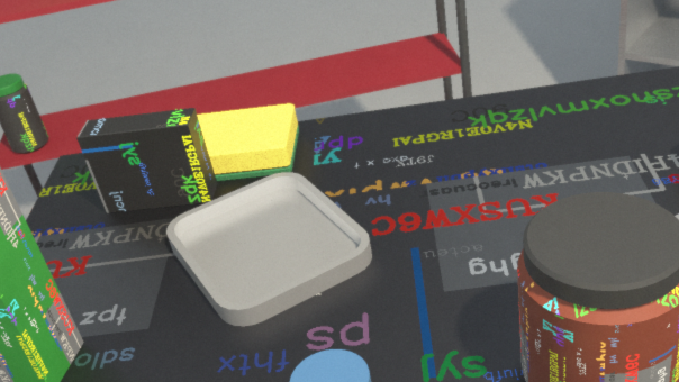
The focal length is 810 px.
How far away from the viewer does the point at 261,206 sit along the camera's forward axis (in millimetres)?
637

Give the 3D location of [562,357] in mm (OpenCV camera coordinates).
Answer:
(110, 83, 399)

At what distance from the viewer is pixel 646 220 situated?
401mm

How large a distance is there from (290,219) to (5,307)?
22.1 cm

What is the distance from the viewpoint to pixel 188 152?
2.075ft

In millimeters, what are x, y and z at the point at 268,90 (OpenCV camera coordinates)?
(-127, -180, 1464)

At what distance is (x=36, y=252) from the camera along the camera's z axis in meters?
0.494

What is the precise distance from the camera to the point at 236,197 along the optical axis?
25.08 inches

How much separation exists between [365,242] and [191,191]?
0.557 feet

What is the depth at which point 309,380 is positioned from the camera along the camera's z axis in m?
0.300

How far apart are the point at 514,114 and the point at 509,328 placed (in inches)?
10.30

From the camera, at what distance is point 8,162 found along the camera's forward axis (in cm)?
139.5

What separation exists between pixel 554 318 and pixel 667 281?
54 mm

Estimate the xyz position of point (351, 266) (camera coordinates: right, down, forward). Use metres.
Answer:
(0.008, 0.051, 0.548)

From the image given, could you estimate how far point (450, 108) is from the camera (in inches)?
28.51

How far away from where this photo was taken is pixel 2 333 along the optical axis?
0.478 m
